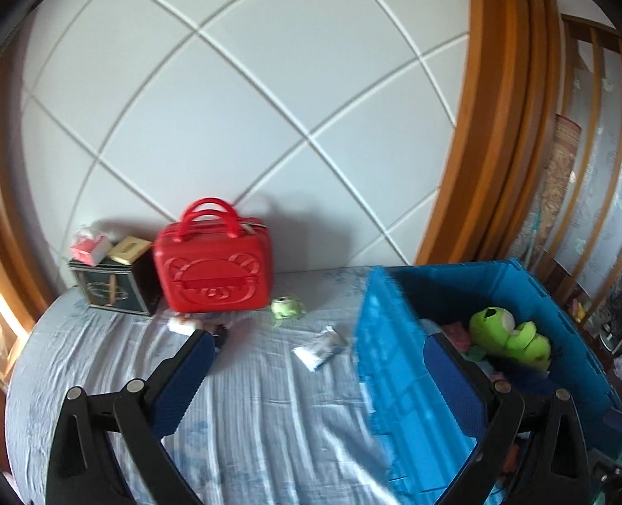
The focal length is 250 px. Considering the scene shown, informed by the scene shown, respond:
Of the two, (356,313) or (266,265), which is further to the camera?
(356,313)

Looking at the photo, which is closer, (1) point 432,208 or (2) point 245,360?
(2) point 245,360

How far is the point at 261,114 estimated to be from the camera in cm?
55.6

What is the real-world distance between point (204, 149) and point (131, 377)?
60.7 centimetres

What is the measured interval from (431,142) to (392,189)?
21.2 cm

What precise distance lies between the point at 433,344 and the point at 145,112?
2.365 ft

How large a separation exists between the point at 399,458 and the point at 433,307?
31.1 centimetres

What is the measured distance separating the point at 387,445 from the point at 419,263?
683 mm

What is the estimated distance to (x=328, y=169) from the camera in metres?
0.684

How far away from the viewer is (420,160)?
0.721m

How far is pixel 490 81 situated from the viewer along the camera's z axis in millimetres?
470

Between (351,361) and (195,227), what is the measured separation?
1.677ft

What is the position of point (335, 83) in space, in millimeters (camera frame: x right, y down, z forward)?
(59, -439, 543)

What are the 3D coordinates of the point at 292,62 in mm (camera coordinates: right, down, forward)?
(-49, -469, 491)

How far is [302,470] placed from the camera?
34.9cm

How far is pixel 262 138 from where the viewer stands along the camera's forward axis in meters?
0.594

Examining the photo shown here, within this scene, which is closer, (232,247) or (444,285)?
(444,285)

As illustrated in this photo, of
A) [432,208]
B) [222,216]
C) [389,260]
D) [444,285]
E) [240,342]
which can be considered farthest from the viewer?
[389,260]

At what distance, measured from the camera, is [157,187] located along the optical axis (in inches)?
23.09

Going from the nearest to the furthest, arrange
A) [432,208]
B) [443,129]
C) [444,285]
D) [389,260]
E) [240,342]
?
1. [444,285]
2. [240,342]
3. [443,129]
4. [432,208]
5. [389,260]

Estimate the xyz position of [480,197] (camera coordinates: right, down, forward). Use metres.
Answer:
(0.555, -0.186, 0.679)

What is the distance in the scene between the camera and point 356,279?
84.9 centimetres

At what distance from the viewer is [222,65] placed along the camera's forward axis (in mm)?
457
